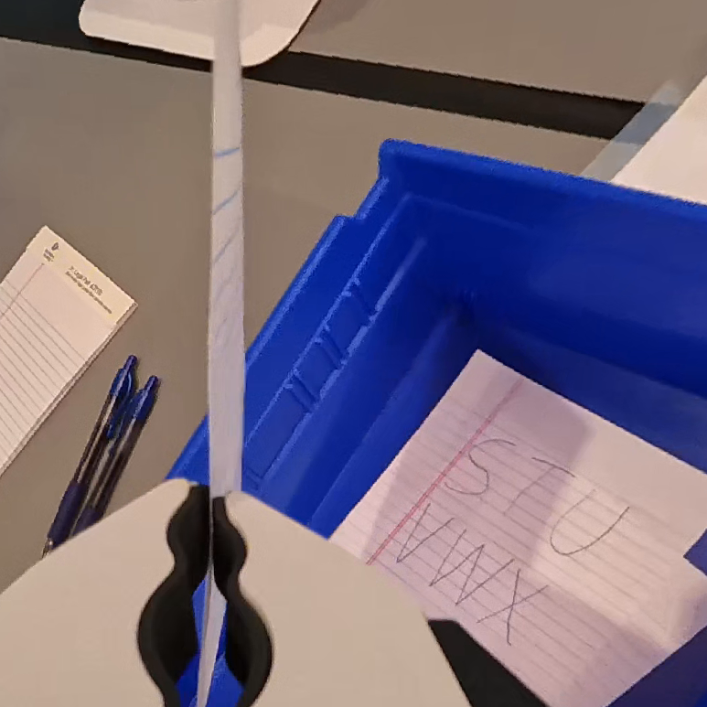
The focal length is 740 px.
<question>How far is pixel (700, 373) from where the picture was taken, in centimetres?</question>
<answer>33.5 cm.</answer>
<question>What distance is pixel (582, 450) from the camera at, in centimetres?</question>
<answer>34.9 cm.</answer>
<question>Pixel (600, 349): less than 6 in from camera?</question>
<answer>No.</answer>
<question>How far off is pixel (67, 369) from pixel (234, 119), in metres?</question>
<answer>0.381 m.</answer>
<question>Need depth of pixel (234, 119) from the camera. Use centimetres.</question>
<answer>14.6 cm.</answer>
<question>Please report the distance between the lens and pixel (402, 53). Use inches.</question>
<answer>19.9 in.</answer>
